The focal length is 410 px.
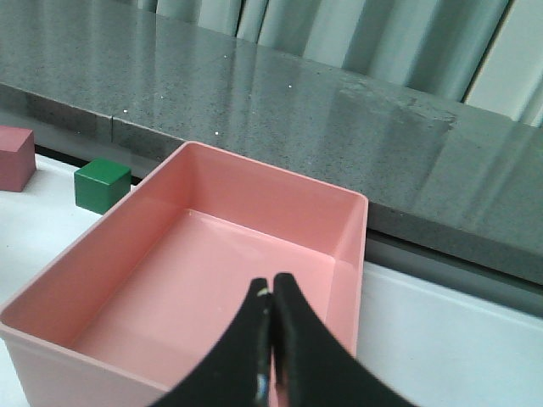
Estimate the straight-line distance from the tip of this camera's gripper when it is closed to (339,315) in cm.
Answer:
30.2

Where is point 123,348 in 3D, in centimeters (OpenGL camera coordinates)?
(-13.5, -13.7, -37.3)

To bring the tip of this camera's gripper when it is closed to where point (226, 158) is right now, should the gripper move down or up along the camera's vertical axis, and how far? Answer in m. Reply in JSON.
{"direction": "up", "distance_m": 0.077}

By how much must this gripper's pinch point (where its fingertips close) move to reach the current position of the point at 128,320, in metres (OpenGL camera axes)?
(-0.140, -0.088, -0.281)

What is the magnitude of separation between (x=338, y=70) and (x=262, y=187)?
0.571m

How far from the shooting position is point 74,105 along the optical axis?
0.554 m

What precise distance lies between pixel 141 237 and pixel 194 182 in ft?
0.389

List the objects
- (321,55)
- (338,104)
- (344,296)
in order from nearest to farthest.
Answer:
1. (344,296)
2. (338,104)
3. (321,55)

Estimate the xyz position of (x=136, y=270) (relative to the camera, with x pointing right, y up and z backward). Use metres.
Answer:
(-0.151, -0.082, -0.453)

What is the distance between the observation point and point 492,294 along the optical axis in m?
0.541

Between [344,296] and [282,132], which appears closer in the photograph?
[344,296]

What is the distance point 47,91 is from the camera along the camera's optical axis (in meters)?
0.568

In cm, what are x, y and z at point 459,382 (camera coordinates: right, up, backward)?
(18.8, -19.2, -42.7)

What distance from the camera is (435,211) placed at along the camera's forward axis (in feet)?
1.727

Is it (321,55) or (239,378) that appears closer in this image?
(239,378)

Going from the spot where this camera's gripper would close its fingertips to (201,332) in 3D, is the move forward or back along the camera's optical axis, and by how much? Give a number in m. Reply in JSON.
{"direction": "forward", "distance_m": 0.287}

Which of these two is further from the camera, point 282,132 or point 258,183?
point 282,132

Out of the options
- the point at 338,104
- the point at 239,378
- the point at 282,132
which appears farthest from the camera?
the point at 338,104

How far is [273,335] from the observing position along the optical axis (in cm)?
9.1

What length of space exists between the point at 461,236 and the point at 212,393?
19.80 inches

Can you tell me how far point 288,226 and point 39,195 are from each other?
320 mm

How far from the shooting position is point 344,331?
362 mm

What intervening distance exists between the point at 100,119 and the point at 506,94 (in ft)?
2.804

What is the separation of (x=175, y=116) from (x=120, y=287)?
10.41 inches

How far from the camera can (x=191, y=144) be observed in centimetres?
51.9

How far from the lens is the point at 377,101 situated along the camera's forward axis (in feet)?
2.853

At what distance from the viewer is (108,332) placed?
38.3cm
